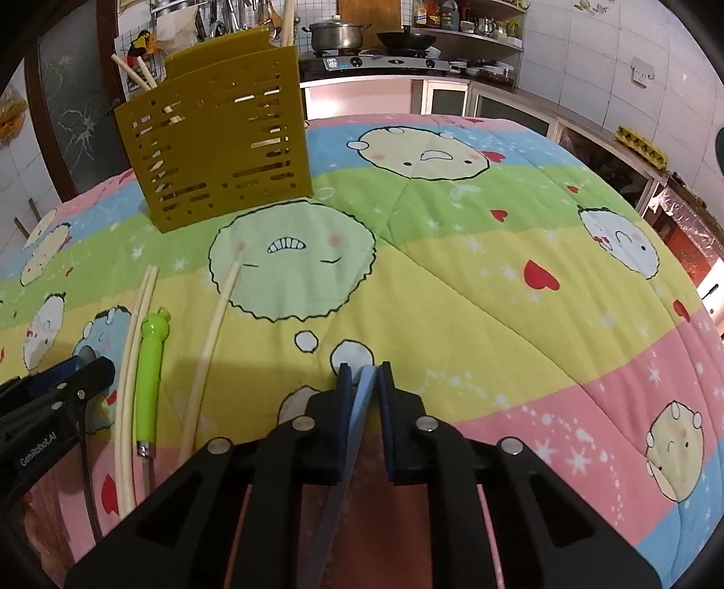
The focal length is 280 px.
What is the range offset of the surface at <483, 74> behind the cartoon-print quilt seen at <452, 281>?

Approximately 1.040 m

Give me the depth of the thin light-blue utensil handle seen at <362, 407>.

Approximately 0.108 m

Estimate the distance from the camera to the surface at <587, 248>.

Approximately 0.167 m

Does the surface at <336, 135> or the surface at <475, 104> sit farther from the camera?

The surface at <475, 104>

the depth at the surface at <559, 210>?

Approximately 0.198 m

the surface at <387, 180> further than 0.096 m from cam

Yep

